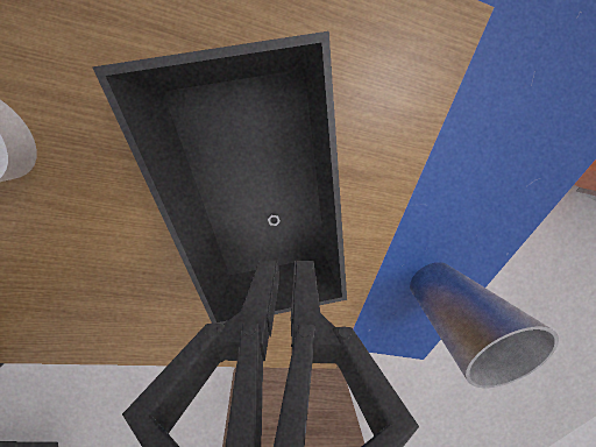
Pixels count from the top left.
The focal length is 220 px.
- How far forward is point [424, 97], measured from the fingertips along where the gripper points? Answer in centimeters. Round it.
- 11 centimeters
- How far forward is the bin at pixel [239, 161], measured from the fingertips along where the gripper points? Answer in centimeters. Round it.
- 8 centimeters
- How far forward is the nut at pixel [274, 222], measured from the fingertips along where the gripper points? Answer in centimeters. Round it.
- 7 centimeters
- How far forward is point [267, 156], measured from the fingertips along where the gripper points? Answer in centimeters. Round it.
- 8 centimeters
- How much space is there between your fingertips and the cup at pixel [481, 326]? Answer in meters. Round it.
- 0.16 meters
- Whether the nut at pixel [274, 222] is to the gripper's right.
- no
